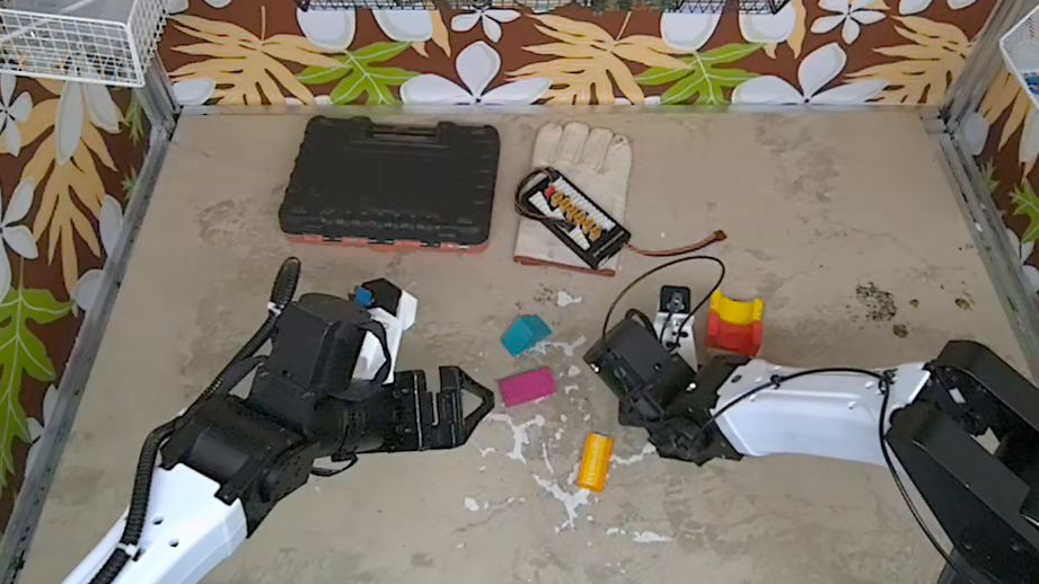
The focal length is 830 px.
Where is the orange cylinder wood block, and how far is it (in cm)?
(592, 467), 88.2 cm
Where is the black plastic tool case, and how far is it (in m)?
(352, 180), 1.094 m
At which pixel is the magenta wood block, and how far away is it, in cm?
(536, 385), 96.2 cm
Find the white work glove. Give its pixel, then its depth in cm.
(596, 159), 115.3 cm
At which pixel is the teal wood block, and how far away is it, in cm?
(519, 337), 97.7 cm
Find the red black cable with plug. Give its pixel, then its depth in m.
(720, 235), 1.084 m
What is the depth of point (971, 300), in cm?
102.7
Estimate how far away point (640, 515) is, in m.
0.863
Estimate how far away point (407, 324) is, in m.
0.739
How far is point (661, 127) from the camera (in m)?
1.210
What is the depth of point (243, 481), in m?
0.526
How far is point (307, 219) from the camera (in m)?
1.038
